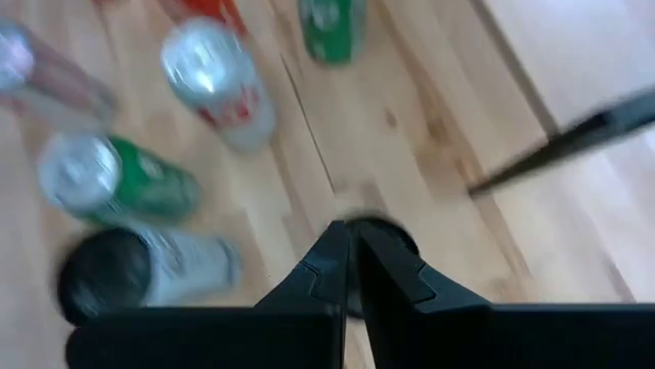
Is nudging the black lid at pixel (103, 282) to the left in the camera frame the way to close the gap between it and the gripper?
no

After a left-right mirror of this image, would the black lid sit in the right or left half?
right

